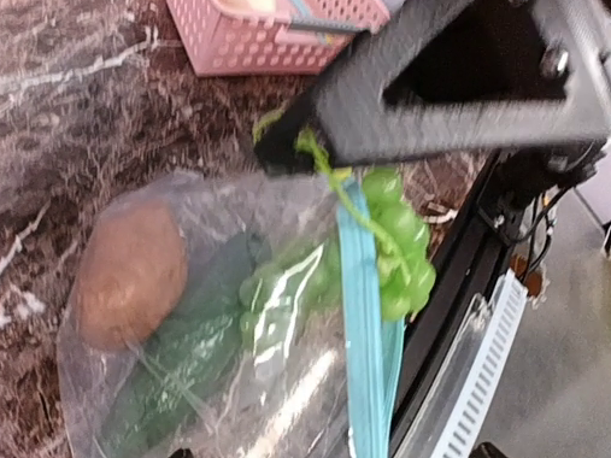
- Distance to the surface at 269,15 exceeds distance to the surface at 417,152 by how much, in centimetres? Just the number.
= 21.0
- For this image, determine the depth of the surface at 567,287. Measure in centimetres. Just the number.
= 47.3
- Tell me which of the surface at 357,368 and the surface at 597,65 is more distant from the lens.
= surface at 357,368
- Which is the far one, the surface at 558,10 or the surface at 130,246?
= surface at 130,246
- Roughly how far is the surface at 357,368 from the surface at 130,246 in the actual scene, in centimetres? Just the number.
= 12.8
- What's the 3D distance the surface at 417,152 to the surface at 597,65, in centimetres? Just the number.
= 5.7
